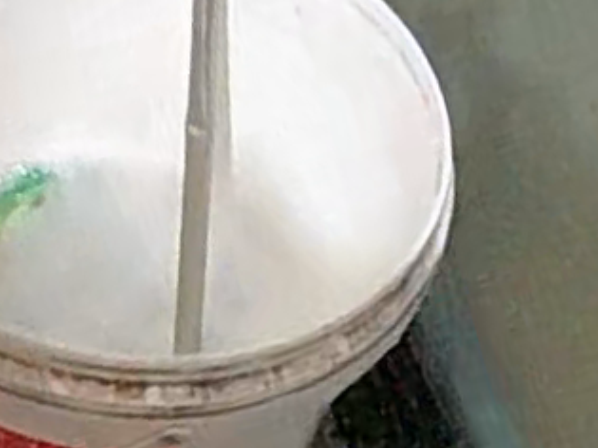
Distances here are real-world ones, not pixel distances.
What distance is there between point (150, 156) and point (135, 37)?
0.102m

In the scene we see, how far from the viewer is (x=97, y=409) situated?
490 millimetres

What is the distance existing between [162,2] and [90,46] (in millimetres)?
60

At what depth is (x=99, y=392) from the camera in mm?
484

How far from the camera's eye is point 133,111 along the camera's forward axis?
80.5cm

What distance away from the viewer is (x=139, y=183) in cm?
84.3

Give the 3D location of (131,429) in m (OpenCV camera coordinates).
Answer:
(-0.070, 0.087, 0.498)

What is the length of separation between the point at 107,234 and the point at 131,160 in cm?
6.7

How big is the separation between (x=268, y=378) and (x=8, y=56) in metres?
0.355

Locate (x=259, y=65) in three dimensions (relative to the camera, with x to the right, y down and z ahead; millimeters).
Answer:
(-24, -94, 705)

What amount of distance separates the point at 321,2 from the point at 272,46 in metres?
0.044

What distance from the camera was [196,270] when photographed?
70.8 cm

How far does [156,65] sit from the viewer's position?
0.778 metres

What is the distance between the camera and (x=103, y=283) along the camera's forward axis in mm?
885

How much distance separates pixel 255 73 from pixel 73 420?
0.924 ft

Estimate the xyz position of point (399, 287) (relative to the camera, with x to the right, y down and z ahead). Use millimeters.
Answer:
(43, 28, 532)

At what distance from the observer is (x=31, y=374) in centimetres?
48.0

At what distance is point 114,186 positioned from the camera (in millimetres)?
843
